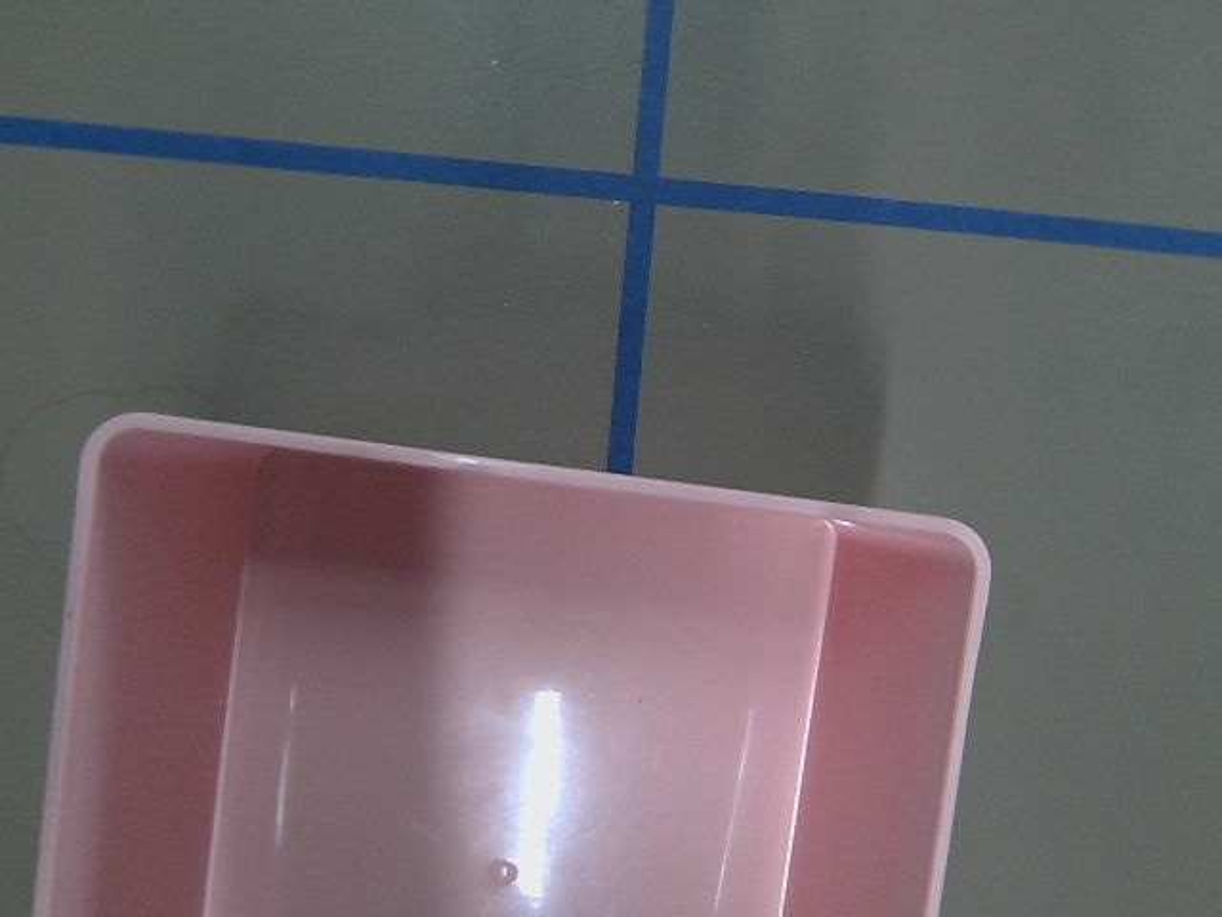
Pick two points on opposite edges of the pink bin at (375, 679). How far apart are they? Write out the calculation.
Real span ≈ 24.4 cm
Edge pixels: (62, 662), (959, 756)
Span in the image = √((959 - 62)² + (756 - 662)²) = 902 px
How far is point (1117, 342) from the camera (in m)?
0.344
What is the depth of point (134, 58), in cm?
32.2
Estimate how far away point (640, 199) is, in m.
0.333
